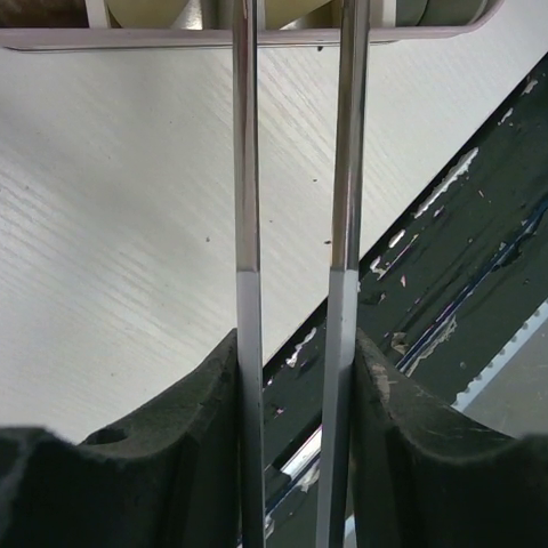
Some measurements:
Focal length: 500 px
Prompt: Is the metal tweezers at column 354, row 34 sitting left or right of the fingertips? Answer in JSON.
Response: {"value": "right"}

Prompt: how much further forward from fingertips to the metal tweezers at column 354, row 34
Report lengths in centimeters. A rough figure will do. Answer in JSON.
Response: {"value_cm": 3}

